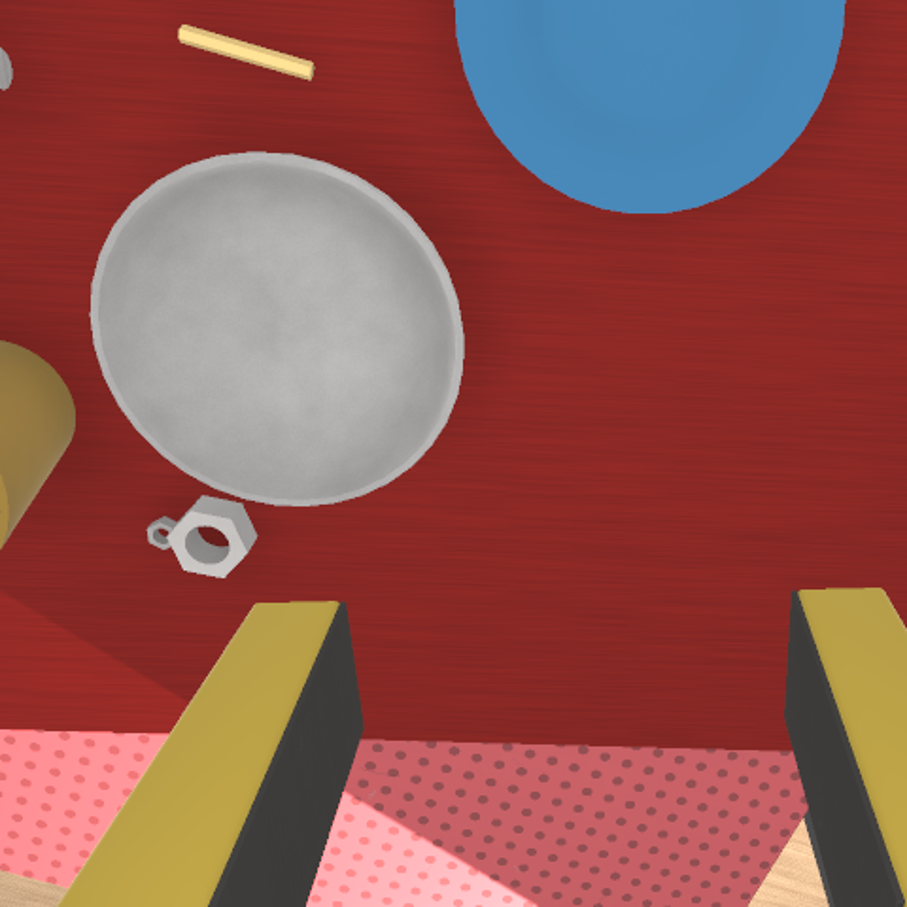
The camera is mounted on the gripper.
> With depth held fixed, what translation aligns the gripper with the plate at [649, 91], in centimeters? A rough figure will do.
2 right, 4 up
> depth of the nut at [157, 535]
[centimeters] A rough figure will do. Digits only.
49
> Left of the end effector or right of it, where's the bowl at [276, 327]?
left
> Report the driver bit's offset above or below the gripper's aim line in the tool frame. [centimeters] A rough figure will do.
5 up
